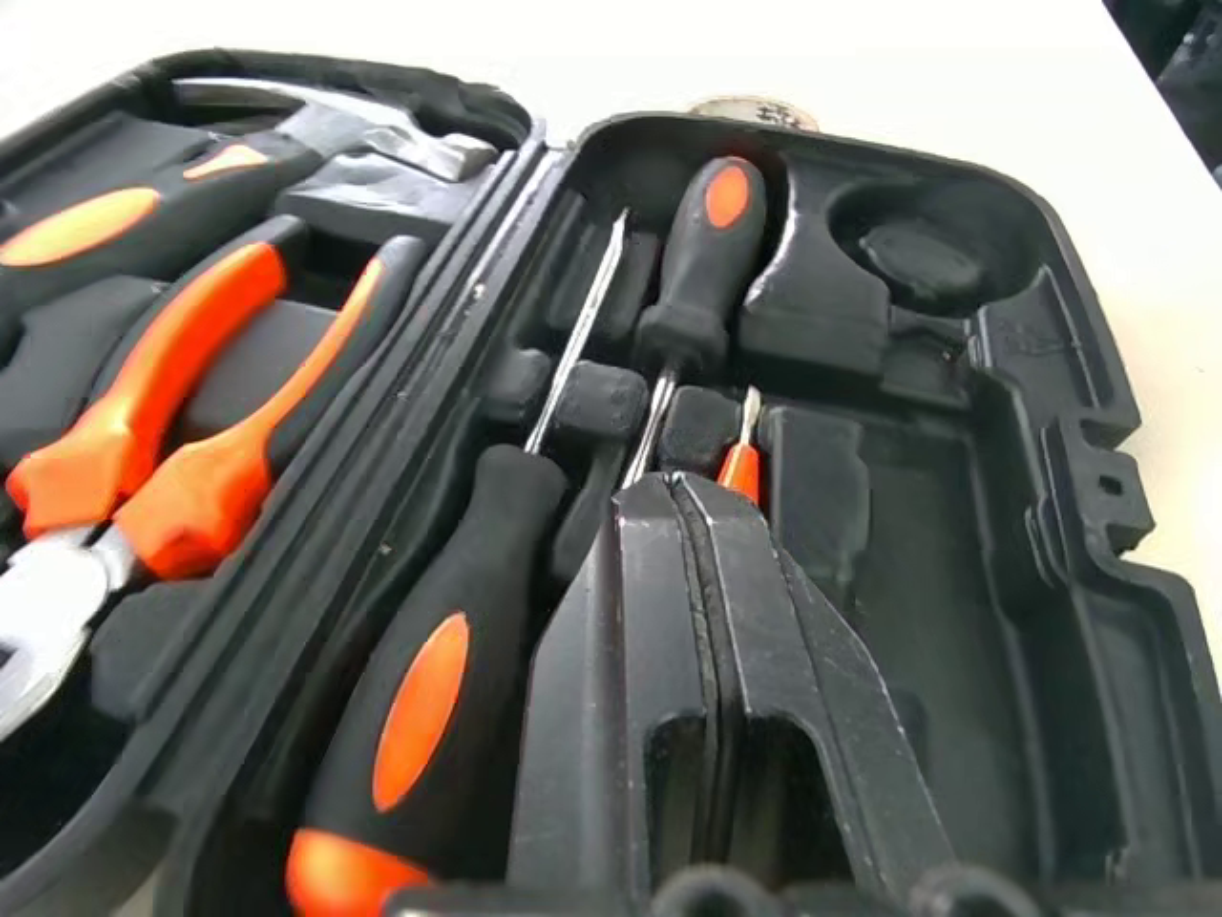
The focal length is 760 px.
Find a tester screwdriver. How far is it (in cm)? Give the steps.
Pixel: (715, 239)
Endpoints: (646, 311), (728, 337)
Apparent size = sqrt((728 - 646)^2 + (337 - 311)^2) = 86 px
True size: about 2.0 cm
Depth = focal length * true size / apparent size = 760 * 2.0 / 86 = 17.7 cm
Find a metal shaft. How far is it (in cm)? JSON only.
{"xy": [583, 325], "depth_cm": 18.2}
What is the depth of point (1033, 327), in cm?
18.1
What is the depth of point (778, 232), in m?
0.212
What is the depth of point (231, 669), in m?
0.115
